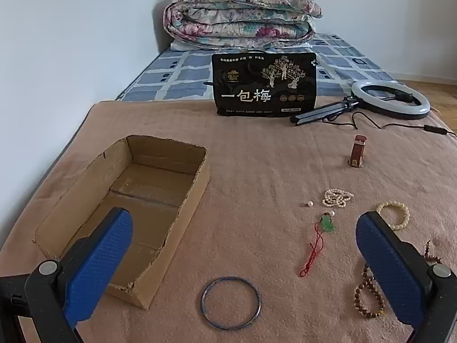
**Question:** what's the real distance the floral quilt at (258, 14) to the black bag at (261, 84)
Answer in centimeters.
**Answer:** 71.4

**Question:** Before I do anything, I need to know how wide the black bag at (261, 84) is. Answer in centimeters.
**Answer:** 14.6

**Question:** How long is the black bag at (261, 84), measured along its longest visible side? Answer in centimeters.
**Answer:** 23.4

**Question:** Depth estimate for the cardboard box at (153, 177), please. Answer in centimeters.
**Answer:** 44.4

**Question:** Which sits closer to the camera, the black bag at (261, 84) or the floral quilt at (258, 14), in this frame?
**Answer:** black bag

